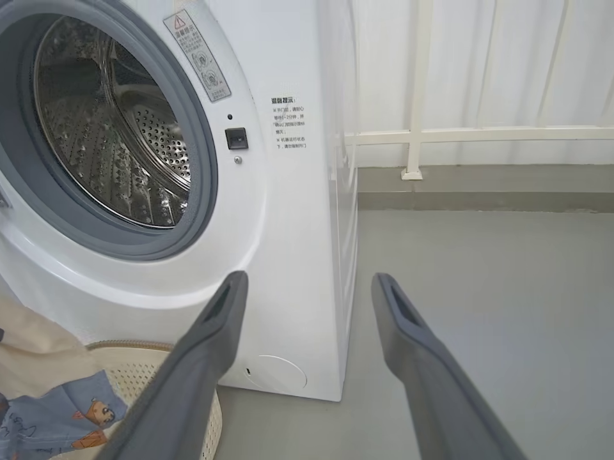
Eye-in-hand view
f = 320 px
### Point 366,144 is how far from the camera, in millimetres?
1074 mm.

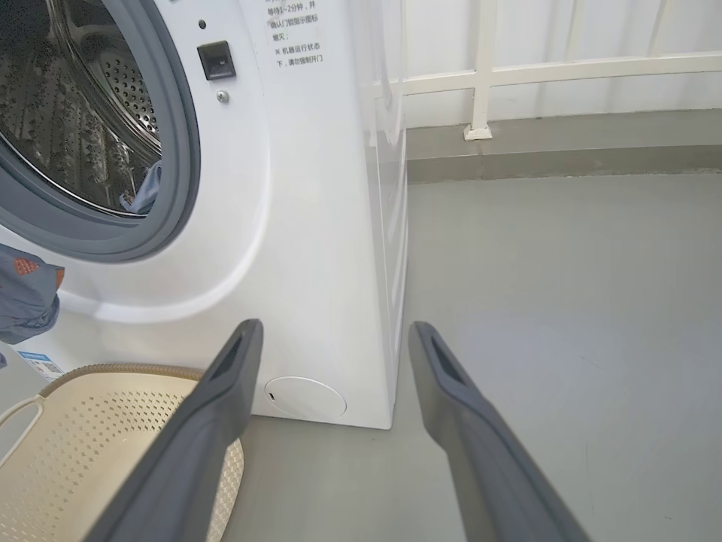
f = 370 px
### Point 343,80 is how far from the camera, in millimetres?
216 mm.

